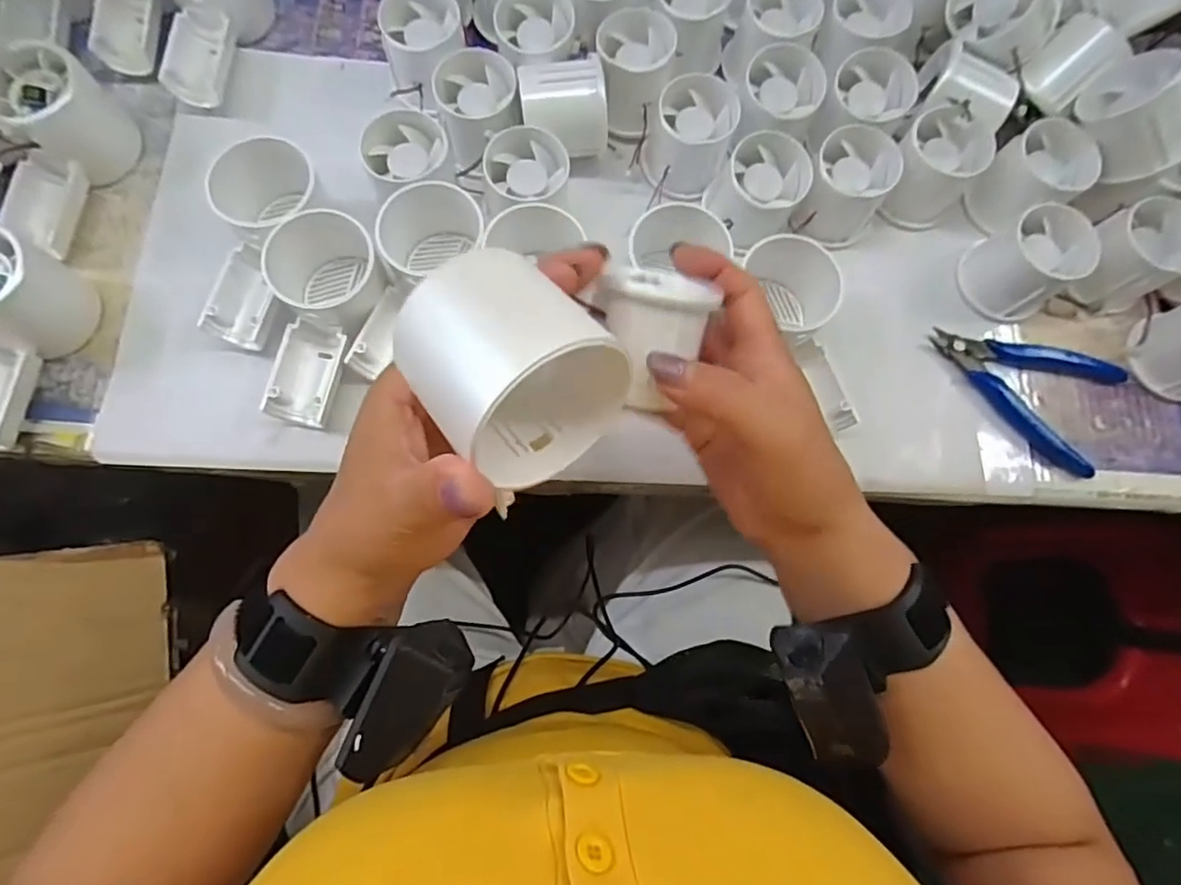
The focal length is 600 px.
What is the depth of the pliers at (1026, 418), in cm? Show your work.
Edges: (933, 329), (1094, 475)
Actual span across the line of sight ≈ 13.6 cm
Span in pixels = √((1094 - 933)² + (475 - 329)²) = 217 px
Depth = focal length · actual span / span in pixels = 600 · 13.6 / 217 = 37.6 cm
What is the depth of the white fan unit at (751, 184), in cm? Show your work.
Edges: (801, 145), (734, 246)
Actual span across the line of sight ≈ 7.7 cm
Span in pixels = √((801 - 734)² + (246 - 145)²) = 121 px
Depth = focal length · actual span / span in pixels = 600 · 7.7 / 121 = 38.2 cm
